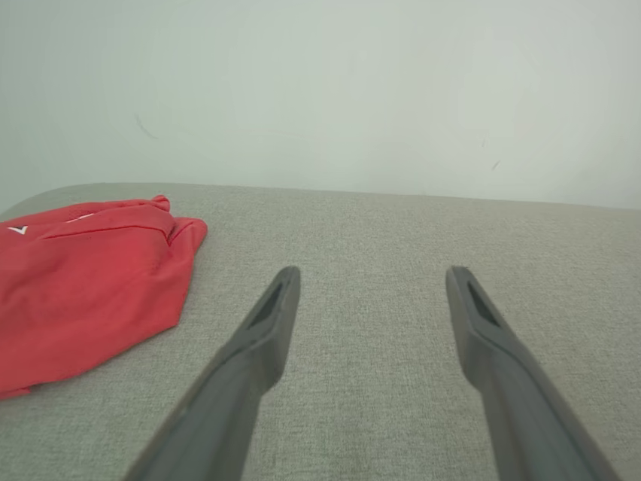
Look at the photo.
Could you work out the distance between the spot at pixel (337, 351) and the spot at pixel (132, 189)? Report lengths in cm. A rough figure will do.

35 cm.

Which sits in front relative to the camera, the spot at pixel (116, 320) or the spot at pixel (132, 189)?

The spot at pixel (116, 320).

What's the camera depth reading for the spot at pixel (583, 297)? Report lengths in cm. A rough figure will do.

28 cm.

What's the depth to the spot at pixel (337, 351)? Report lengths in cm. A rough figure will do.

23 cm.

Camera distance of the spot at pixel (64, 182)? Report lengths in cm. A rough figure will do.

62 cm.

